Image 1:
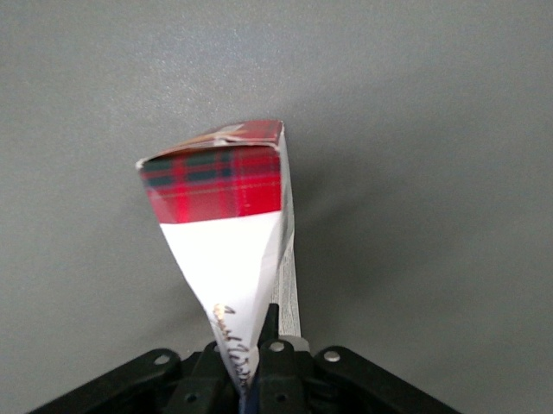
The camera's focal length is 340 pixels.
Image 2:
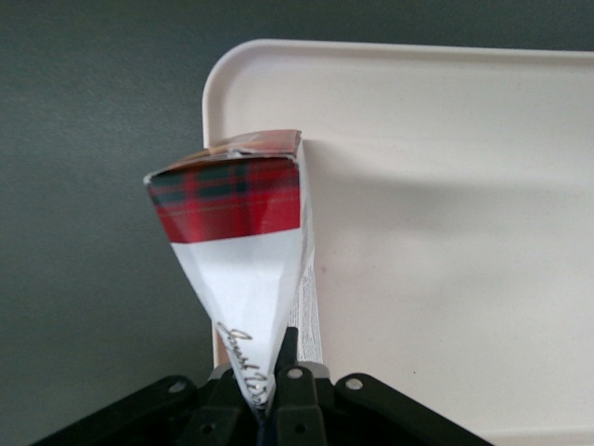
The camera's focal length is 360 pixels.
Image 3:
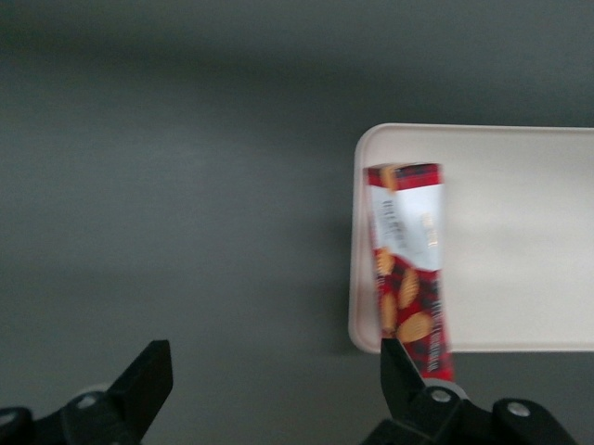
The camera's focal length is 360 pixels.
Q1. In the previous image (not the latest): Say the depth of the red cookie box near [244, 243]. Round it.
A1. 0.09 m.

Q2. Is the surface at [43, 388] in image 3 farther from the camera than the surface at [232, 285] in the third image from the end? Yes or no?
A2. Yes.

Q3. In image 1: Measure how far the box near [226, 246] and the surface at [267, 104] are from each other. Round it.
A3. 0.12 m.

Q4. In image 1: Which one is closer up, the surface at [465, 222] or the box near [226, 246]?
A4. The box near [226, 246].

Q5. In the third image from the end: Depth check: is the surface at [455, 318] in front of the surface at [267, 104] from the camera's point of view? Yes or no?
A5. No.

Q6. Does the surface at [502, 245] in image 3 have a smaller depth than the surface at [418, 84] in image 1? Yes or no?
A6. No.

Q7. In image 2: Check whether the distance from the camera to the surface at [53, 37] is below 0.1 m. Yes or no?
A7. No.

